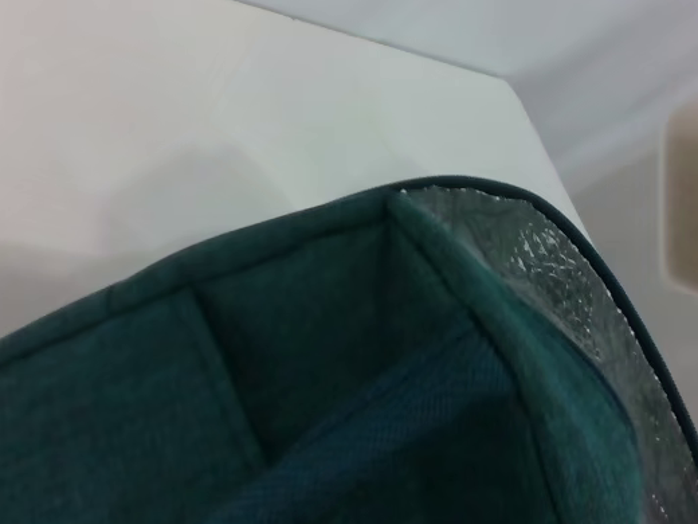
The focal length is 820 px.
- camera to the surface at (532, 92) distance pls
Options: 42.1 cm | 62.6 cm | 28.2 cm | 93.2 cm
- 93.2 cm
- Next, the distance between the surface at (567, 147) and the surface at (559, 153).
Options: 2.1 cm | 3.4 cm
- 2.1 cm
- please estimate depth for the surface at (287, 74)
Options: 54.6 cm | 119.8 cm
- 54.6 cm
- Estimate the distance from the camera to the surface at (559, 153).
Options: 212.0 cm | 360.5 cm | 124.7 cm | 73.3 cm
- 124.7 cm
